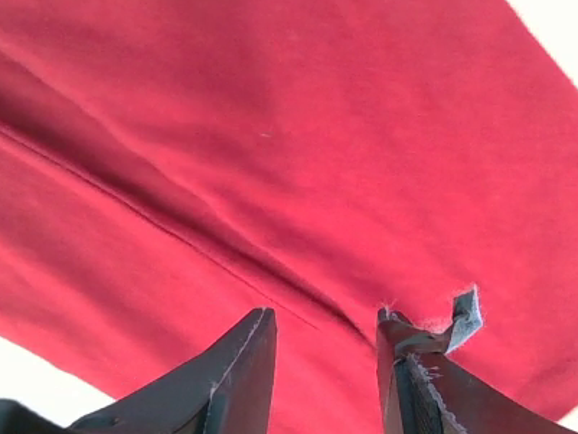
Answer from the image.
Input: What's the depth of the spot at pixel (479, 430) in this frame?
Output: Roughly 7.3 centimeters from the viewpoint.
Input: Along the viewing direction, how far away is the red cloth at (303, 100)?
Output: About 21.6 centimeters.
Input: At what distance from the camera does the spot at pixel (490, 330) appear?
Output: Its depth is about 25.6 centimeters.
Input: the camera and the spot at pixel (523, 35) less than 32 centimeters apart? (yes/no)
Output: yes
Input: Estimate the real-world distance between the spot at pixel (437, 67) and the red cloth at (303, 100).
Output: My estimate is 5.1 centimeters.
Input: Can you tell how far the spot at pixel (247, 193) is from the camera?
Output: 23.2 centimeters.
